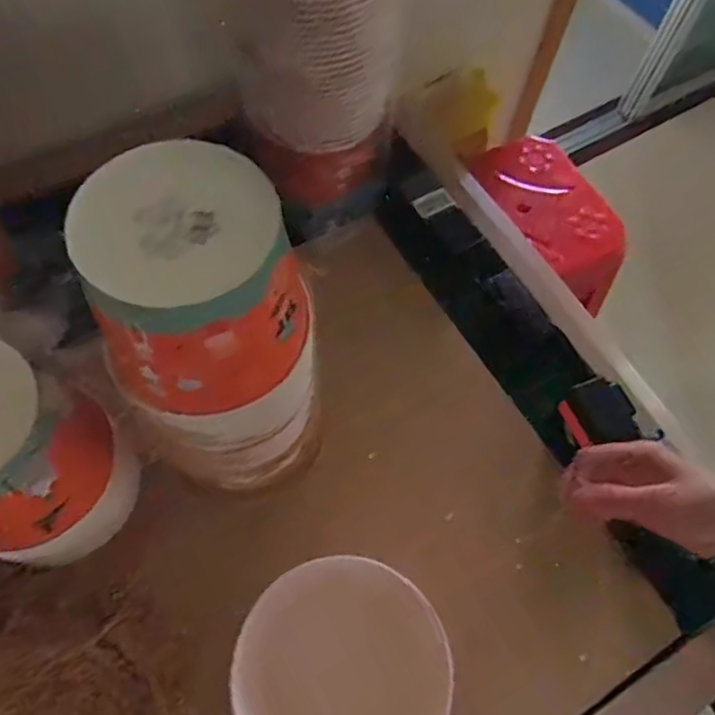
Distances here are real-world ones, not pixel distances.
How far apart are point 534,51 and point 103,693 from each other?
1.477 metres

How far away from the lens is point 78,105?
0.673 m

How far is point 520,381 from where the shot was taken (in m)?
0.700

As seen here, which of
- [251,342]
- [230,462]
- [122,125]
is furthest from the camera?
[122,125]

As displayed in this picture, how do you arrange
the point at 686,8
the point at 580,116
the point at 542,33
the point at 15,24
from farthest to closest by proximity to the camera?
the point at 580,116 > the point at 686,8 > the point at 542,33 > the point at 15,24

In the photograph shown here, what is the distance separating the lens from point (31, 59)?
63.9cm

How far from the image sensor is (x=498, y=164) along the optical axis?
3.646ft

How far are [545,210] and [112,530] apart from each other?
2.778 feet

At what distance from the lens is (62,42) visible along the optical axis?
638mm

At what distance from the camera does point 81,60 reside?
65.2cm

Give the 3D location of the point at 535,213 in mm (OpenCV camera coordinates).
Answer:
(312, -252, 1070)

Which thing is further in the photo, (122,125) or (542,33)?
(542,33)

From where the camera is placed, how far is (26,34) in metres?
0.627

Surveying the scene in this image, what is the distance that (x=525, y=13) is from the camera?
137.5 cm

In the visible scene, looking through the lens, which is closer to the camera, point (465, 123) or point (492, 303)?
point (492, 303)

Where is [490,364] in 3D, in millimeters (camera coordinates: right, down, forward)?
(158, 8, 726)

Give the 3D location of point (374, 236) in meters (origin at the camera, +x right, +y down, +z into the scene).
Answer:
(0.022, -0.159, 0.804)

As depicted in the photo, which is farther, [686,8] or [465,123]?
[686,8]

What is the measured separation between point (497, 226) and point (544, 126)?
164.6 cm

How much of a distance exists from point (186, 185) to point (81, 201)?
6.3cm

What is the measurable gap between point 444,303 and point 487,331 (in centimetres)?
7.2

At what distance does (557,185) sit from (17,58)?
839 mm

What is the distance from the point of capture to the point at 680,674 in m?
0.643
